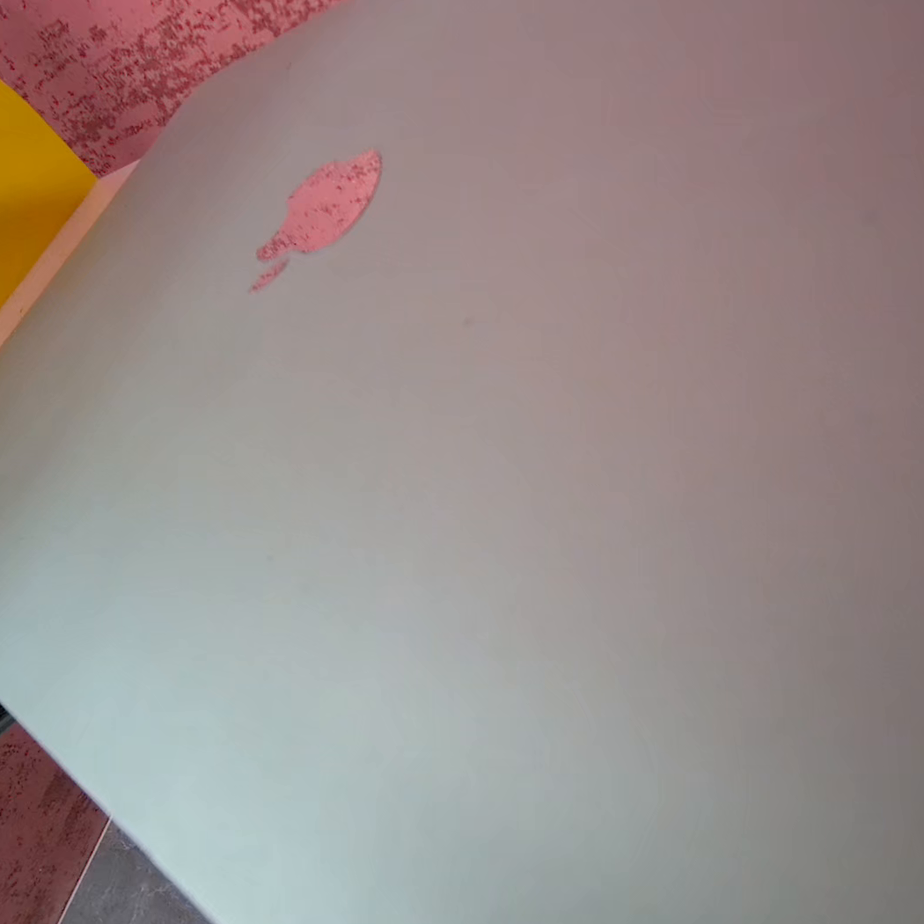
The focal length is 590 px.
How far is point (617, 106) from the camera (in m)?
0.092
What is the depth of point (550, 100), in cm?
10.4
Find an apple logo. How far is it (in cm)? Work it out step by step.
Pixel: (330, 199)
Edges: (269, 262), (378, 153)
Size in the image = √((378 − 269)² + (262 − 153)²) = 154 px
Physical size ≈ 3.3 cm
Depth = focal length × physical size / size in the image = 590 × 3.3 / 154 = 12.6 cm
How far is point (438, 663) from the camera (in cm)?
6.2
